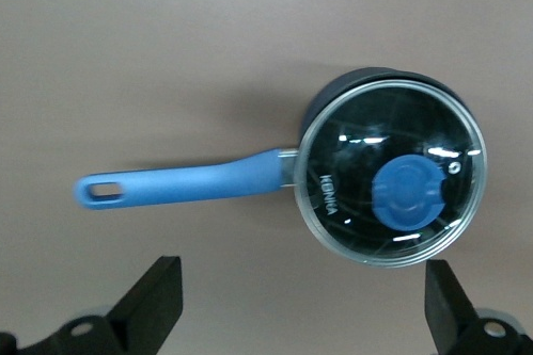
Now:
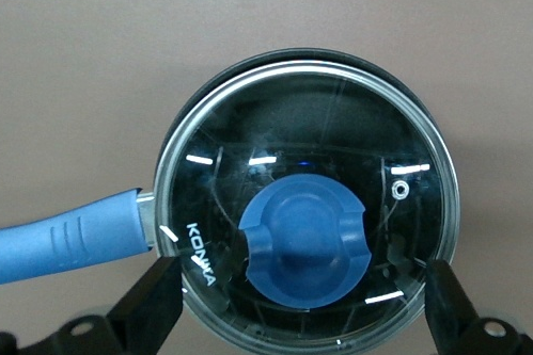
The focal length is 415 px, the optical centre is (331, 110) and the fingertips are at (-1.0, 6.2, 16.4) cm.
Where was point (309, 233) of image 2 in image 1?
[408, 188]
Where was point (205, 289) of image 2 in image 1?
[326, 217]
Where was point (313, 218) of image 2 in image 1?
[412, 180]
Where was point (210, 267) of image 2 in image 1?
[335, 202]
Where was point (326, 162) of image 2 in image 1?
[414, 146]
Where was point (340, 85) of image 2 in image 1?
[426, 98]
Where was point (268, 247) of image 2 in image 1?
[386, 194]
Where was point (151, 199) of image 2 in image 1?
[290, 156]
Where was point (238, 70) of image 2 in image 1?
[366, 80]
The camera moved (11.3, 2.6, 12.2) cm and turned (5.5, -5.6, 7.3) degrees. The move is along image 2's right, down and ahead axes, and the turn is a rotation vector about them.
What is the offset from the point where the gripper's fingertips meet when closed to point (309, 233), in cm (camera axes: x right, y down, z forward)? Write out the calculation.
Same point in image 1: (408, 188)
Lens distortion: small
Without the rotation = (408, 188) rotated by (-5.5, 5.6, -7.3) degrees = (465, 219)
Parallax in x = 465 - 309 = 156 px
Pixels from centre = 465 - 331 = 134 px
Depth = (focal length × move right - pixels from centre × move ahead) / parallax = (415 × 11.3 - 134 × 12.2) / 156 = (4689.5 - 1634.8) / 156 = 3054.7 / 156 = 19.6 cm
Right of the camera = (x - centre x) × depth / focal length = (309 - 331) × 19.6 / 415 = -1.0 cm
Down from the camera = (y - centre y) × depth / focal length = (233 - 110) × 19.6 / 415 = 5.8 cm
From the fingertips = (right, down, depth) - fingertips = (-1.0, 5.8, 19.6) - (-1.0, 6.2, 16.4) = (0.0, -0.4, 3.2) cm
Would closing now pinch that exact spot? no
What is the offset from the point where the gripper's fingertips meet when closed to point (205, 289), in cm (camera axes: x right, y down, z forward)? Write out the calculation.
Same point in image 1: (326, 217)
Lens distortion: small
Without the rotation = (326, 217) rotated by (-5.5, 5.6, -7.3) degrees = (384, 258)
Parallax in x = 384 - 205 = 179 px
Pixels from centre = 384 - 331 = 53 px
Depth = (focal length × move right - pixels from centre × move ahead) / parallax = (415 × 11.3 - 53 × 12.2) / 179 = (4689.5 - 646.6) / 179 = 4042.9 / 179 = 22.6 cm
Right of the camera ≈ -6.9 cm
Down from the camera ≈ 9.9 cm
From the fingertips = (right, down, depth) - fingertips = (-6.9, 9.9, 22.6) - (-1.0, 6.2, 16.4) = (-5.9, 3.7, 6.2) cm
Would closing now pinch that exact spot? no
